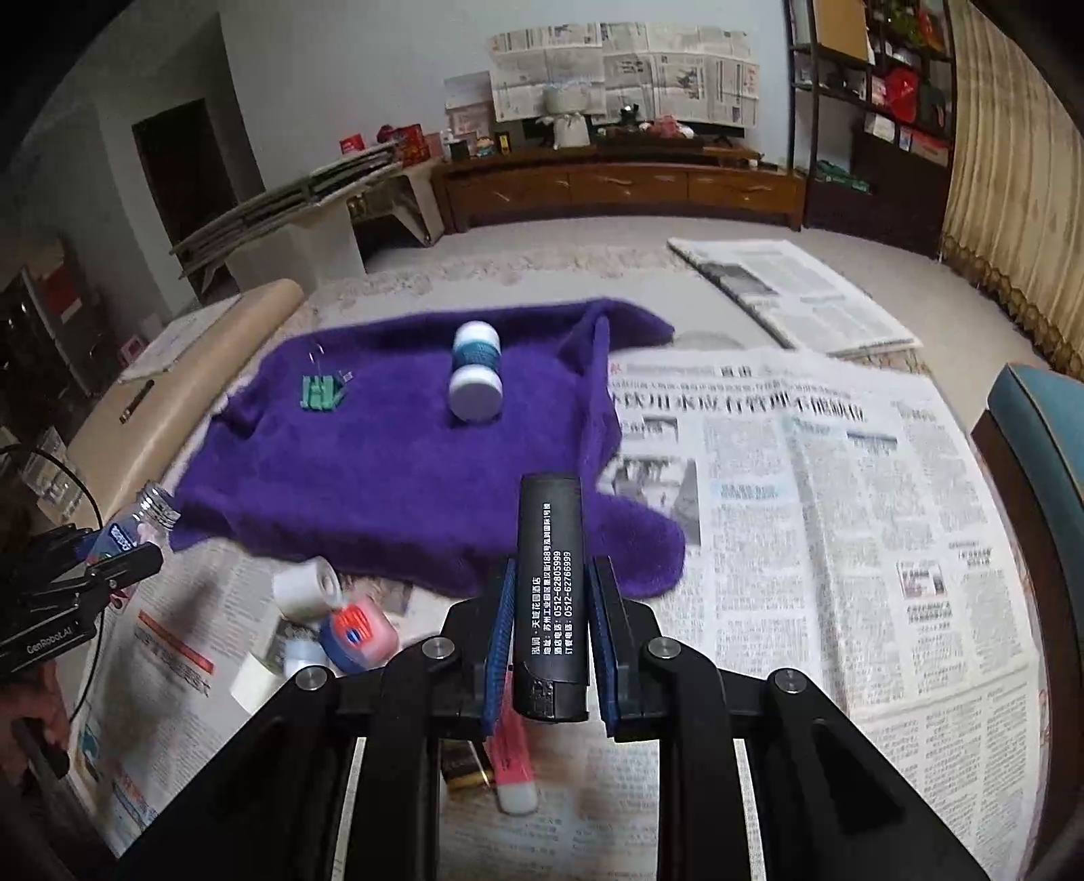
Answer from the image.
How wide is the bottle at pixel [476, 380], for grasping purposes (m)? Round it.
approx. 0.03 m

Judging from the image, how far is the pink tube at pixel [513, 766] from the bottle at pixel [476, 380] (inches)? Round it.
approx. 8 in

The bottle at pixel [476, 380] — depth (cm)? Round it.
approx. 26 cm

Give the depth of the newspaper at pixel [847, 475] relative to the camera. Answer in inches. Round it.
approx. 9 in

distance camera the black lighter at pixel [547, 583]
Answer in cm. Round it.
approx. 11 cm

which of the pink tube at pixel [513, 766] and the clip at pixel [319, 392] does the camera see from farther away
the clip

